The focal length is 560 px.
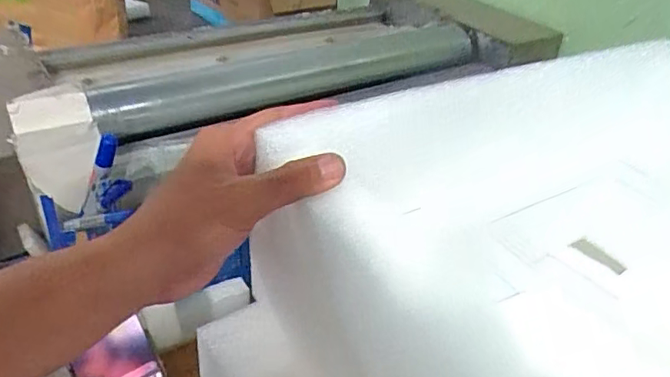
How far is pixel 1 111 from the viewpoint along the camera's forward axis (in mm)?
574

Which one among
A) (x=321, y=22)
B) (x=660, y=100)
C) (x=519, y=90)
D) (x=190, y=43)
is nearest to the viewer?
(x=519, y=90)

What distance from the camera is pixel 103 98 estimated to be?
24.62 inches

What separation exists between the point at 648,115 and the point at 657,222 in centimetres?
9.2

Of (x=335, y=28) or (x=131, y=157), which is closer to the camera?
(x=131, y=157)

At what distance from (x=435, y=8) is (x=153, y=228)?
2.670 feet

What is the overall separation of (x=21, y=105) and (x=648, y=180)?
0.551 meters

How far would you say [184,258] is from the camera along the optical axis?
0.967ft

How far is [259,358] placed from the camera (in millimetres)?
370

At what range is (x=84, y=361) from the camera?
21.87 inches

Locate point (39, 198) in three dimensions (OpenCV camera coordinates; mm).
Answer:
(-272, 9, 520)

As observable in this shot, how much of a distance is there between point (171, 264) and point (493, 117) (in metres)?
0.258

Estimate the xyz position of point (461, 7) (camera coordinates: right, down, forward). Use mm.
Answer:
(217, -311, 969)

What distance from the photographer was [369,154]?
0.361 m

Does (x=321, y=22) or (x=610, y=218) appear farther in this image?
(x=321, y=22)

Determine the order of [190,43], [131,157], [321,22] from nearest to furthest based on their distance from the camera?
[131,157] → [190,43] → [321,22]

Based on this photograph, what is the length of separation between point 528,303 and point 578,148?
18.8 cm

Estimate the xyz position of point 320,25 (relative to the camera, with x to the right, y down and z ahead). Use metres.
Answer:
(-0.025, -0.288, 0.995)

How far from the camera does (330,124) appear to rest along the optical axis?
13.49 inches

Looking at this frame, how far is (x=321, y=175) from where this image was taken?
0.300 meters

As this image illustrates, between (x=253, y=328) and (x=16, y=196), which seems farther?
(x=16, y=196)

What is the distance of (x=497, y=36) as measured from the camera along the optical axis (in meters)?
0.876

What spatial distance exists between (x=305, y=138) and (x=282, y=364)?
144mm
